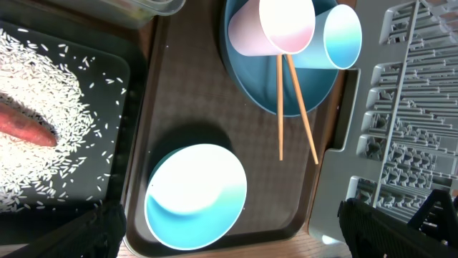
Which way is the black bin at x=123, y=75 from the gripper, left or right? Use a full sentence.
With respect to the fingers, the black bin at x=123, y=75 is located on the left.
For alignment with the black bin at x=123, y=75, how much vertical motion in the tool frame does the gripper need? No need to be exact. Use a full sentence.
To line the gripper up with the black bin at x=123, y=75 in its own frame, it must move 16 millimeters up.
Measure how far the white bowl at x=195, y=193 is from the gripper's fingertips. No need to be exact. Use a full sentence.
The distance separating the white bowl at x=195, y=193 from the fingertips is 212 millimeters.
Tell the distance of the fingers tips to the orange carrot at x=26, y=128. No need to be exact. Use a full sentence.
The separation between the fingertips and the orange carrot at x=26, y=128 measures 200 millimeters.
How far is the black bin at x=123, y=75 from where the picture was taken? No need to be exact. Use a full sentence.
The z-distance from the camera to the black bin at x=123, y=75 is 243 millimeters.
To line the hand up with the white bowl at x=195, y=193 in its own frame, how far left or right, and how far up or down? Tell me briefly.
Go 45 millimeters left and 132 millimeters down.
